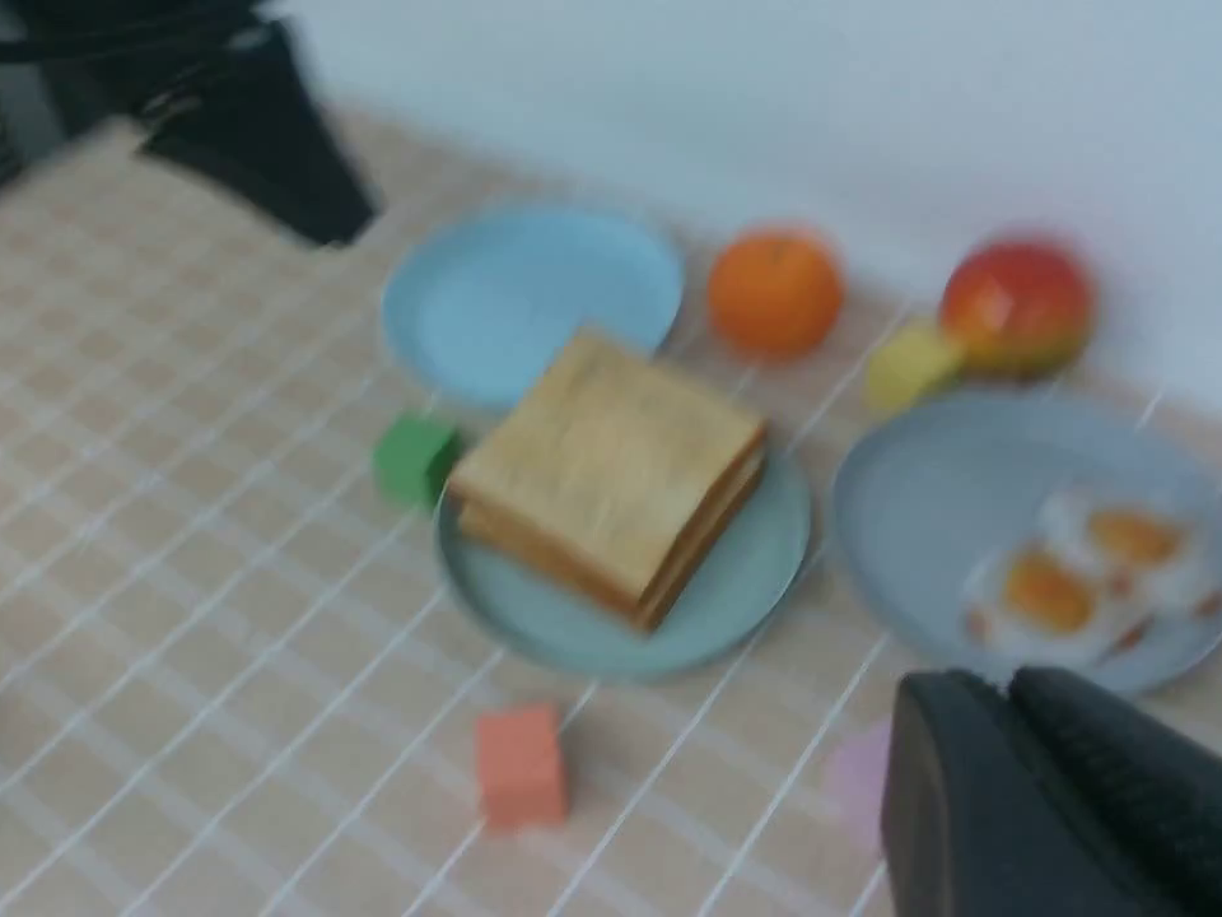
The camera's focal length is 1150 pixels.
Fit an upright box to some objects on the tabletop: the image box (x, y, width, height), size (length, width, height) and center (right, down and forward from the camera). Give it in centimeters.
- orange block: [475, 703, 94, 129]; [4.0, 3.6, 3.4]; [-3.8, 13.4, 48.7] cm
- yellow block: [866, 321, 98, 97]; [4.2, 3.7, 3.6]; [16.3, -4.2, 64.2] cm

